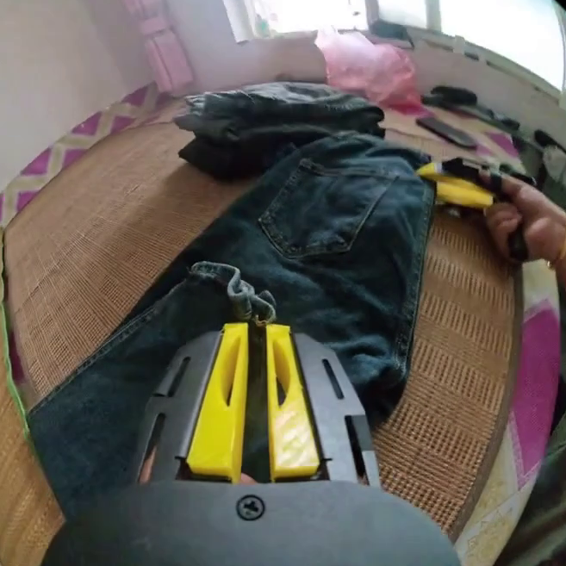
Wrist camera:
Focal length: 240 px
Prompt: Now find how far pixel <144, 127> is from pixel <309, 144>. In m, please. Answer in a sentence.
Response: The actual distance between pixel <309, 144> and pixel <144, 127> is close to 1.947 meters.

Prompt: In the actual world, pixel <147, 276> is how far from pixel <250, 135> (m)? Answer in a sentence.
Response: In the real scene, pixel <147, 276> and pixel <250, 135> are separated by 0.520 meters, point to point.

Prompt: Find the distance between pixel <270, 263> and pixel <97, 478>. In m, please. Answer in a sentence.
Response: The distance separating pixel <270, 263> and pixel <97, 478> is roughly 0.569 meters.

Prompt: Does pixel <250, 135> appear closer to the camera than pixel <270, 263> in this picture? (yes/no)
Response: no

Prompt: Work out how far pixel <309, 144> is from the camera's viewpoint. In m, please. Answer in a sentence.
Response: Pixel <309, 144> sits 0.700 meters from the camera.

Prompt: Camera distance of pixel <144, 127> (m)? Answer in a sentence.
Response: The camera is separated from pixel <144, 127> by 1.748 meters.

